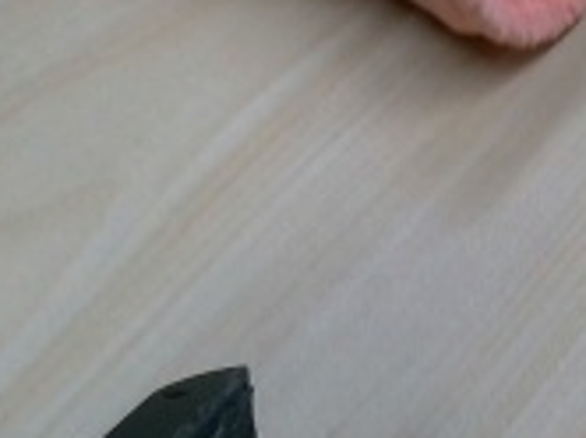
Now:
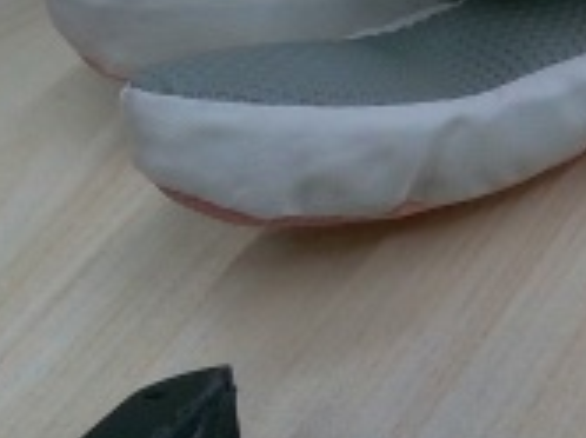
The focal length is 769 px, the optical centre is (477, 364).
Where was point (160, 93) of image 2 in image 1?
moved
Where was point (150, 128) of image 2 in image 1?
moved
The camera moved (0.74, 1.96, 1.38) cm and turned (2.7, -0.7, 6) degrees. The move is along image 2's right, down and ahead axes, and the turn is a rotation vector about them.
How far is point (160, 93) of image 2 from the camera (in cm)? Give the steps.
Match in image 1: it moved, so can't triangulate
Depth by eye ≈ 9.8 cm
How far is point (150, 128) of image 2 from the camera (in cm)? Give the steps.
Match in image 1: it moved, so can't triangulate
Depth by eye ≈ 9.9 cm
